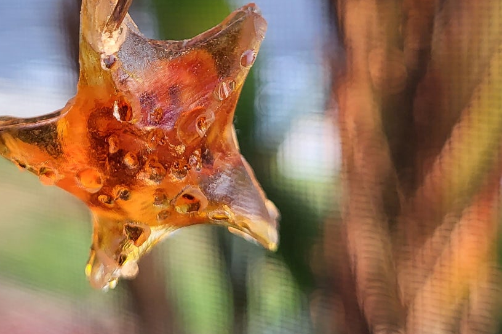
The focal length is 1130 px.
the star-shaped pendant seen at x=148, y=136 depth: 3.7 in
